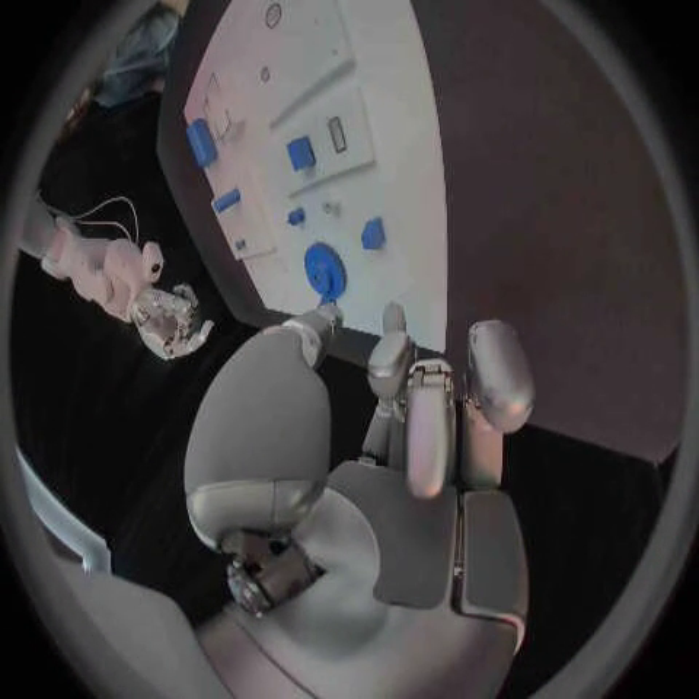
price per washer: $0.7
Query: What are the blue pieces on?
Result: A white board
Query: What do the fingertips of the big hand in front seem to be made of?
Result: They seem to be made of smooth grey plastic or metal.
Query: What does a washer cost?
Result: Each washer costs $0.7.
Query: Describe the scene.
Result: A large grey robotic hand reaches toward a pale board holding several blue pieces, including a round one near its thumb. Another robotic hand, lighter in colour, is off to the left against a dark background. The view is circular with dark edges, as if through a wide lens.
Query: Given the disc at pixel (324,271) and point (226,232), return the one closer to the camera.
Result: The disc at pixel (324,271)
